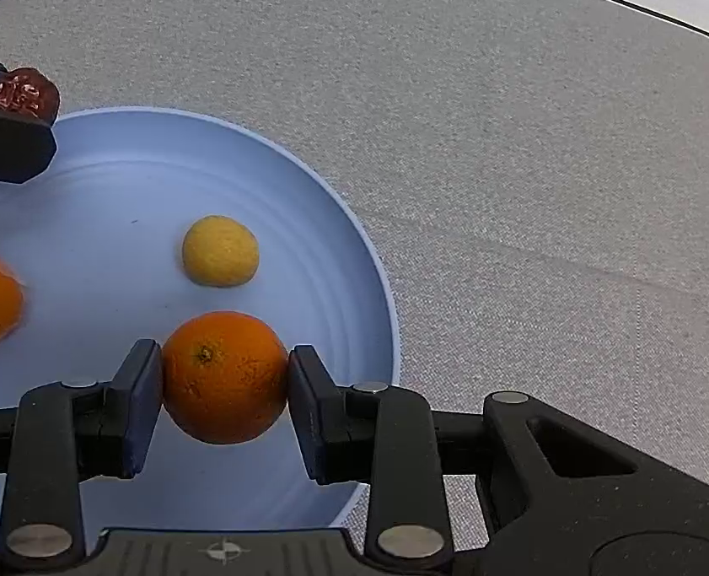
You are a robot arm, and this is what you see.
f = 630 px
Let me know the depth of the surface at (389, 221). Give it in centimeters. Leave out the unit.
26.7

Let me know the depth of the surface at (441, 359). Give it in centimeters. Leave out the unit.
24.3

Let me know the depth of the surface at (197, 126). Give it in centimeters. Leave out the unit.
24.3

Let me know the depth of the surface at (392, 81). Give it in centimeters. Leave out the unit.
30.4

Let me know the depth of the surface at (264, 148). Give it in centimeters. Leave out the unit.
24.2

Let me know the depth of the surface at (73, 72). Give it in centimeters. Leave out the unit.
28.1

